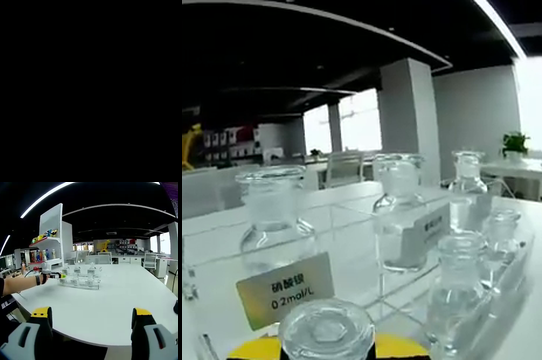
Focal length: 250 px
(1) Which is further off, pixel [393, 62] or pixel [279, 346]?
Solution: pixel [393, 62]
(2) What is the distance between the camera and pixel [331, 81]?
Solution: 5.28 m
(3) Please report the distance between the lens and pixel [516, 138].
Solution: 2.38 m
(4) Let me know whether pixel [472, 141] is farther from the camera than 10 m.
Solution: no
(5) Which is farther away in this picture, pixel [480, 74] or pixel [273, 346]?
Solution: pixel [480, 74]
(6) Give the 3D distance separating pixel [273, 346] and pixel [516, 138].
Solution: 2.97 m
